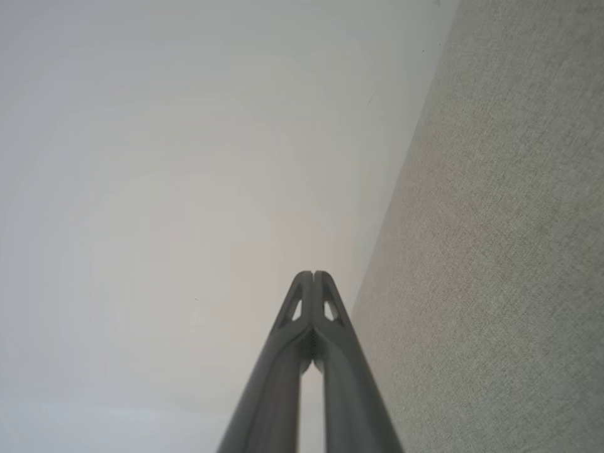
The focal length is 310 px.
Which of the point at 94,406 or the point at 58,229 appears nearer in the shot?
the point at 58,229

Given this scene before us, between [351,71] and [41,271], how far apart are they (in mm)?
718

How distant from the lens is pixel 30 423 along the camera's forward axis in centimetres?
81.9

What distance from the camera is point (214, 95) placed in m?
0.50

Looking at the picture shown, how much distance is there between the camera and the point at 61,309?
68.3 centimetres

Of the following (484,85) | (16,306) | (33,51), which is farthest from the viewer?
(16,306)

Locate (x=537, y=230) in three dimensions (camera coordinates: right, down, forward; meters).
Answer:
(0.120, 0.002, 0.152)

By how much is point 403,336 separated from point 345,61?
1.382 ft

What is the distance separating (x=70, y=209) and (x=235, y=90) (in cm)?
38.0

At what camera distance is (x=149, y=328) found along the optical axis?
2.386 feet

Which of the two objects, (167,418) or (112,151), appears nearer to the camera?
(112,151)

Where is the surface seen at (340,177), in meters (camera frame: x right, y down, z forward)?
(0.068, -0.087, 0.551)

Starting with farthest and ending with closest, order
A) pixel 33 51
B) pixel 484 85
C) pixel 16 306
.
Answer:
pixel 16 306
pixel 33 51
pixel 484 85

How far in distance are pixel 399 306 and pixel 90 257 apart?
0.61m

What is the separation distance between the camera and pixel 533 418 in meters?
0.14

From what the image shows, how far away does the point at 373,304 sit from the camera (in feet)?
1.27

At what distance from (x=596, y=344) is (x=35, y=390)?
1.12m

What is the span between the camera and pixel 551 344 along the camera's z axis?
0.456 ft

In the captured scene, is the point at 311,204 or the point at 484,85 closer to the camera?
the point at 484,85

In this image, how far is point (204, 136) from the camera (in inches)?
20.57

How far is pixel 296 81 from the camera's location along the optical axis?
50.2 cm

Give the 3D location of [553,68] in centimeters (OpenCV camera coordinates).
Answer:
(13.2, -8.3, 15.4)

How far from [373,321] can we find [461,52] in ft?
0.97
